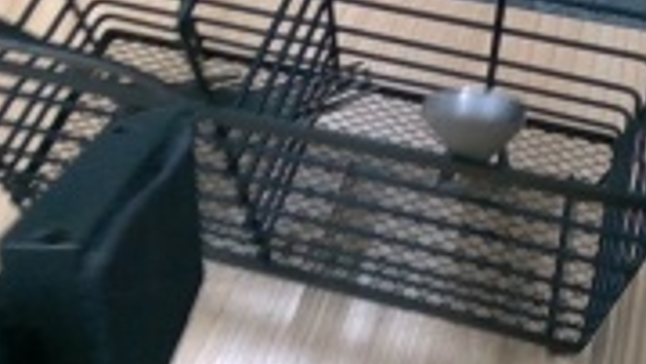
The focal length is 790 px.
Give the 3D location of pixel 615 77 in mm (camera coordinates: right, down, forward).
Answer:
(119, -43, 310)

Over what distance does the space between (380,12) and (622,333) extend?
16.6cm

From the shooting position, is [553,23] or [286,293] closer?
[286,293]

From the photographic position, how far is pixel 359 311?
0.913ft

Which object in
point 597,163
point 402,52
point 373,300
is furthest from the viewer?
point 402,52

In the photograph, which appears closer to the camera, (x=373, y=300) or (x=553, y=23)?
(x=373, y=300)

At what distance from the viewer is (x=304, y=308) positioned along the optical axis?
0.282 metres

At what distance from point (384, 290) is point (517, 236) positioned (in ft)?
0.182

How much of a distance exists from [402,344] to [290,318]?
0.041m

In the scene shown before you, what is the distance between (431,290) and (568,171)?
0.071 metres

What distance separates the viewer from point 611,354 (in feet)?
0.852

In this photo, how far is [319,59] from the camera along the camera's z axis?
0.312 meters

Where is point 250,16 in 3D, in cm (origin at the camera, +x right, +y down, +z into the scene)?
(-3.0, -7.2, 34.3)

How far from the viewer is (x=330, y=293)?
0.283 m

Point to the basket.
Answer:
(377,81)

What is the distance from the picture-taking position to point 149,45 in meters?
0.335

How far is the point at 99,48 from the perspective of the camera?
1.062 ft

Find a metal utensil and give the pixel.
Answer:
(474, 124)

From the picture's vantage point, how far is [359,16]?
0.339 metres
